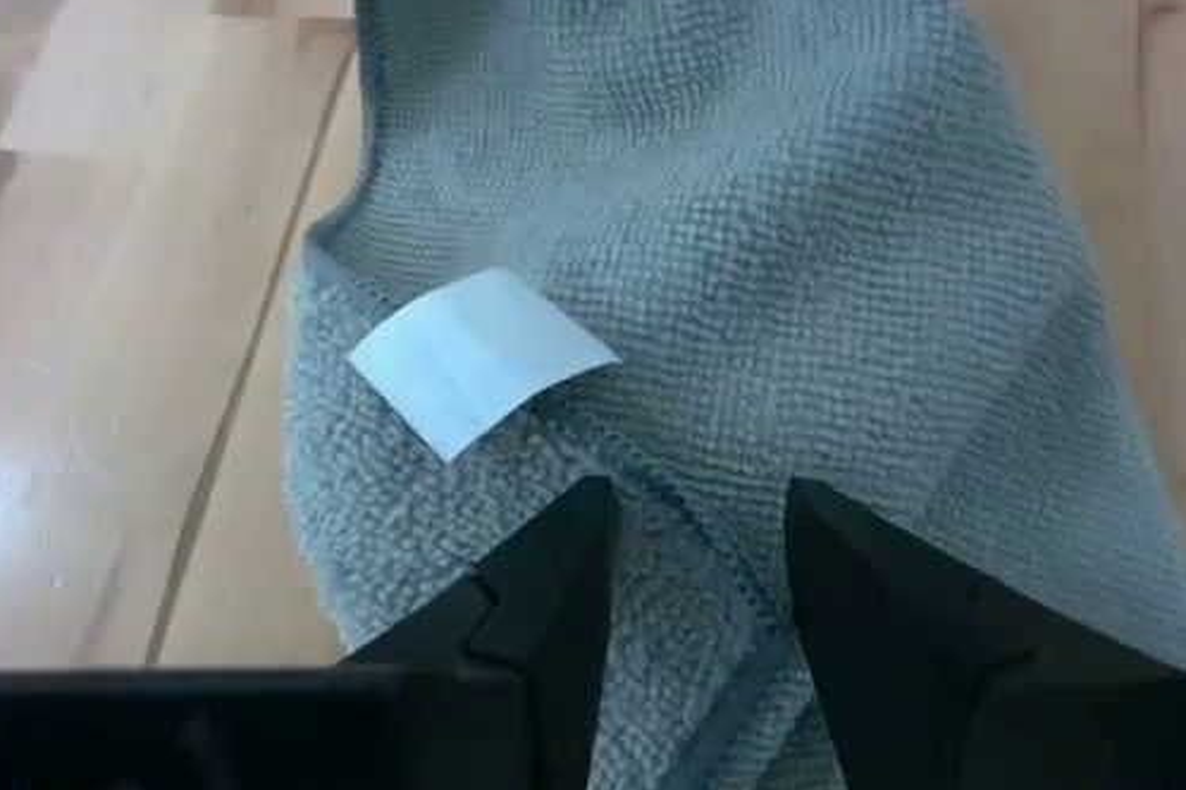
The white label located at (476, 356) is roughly 3 centimetres across.
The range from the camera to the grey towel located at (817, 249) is 12 centimetres.
